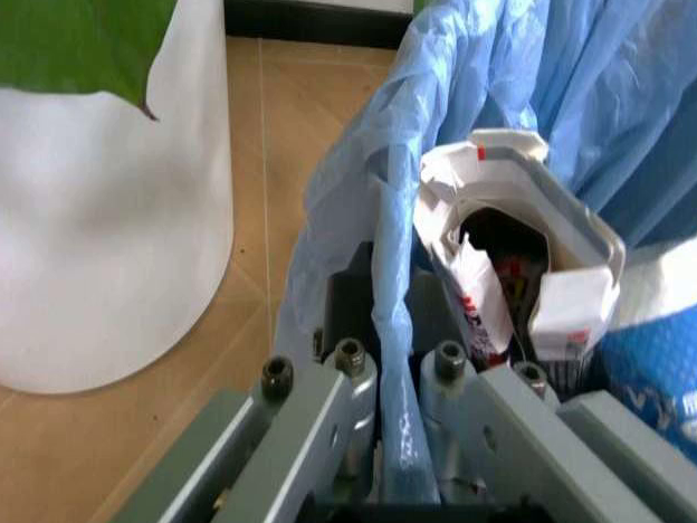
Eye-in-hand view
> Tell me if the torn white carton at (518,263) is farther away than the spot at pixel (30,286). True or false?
false
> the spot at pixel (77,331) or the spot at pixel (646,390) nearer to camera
the spot at pixel (646,390)
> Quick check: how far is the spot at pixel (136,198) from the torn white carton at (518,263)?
26.0 centimetres
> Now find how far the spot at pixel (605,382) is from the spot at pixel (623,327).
1.9 centimetres
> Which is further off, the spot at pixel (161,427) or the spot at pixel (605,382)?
the spot at pixel (161,427)
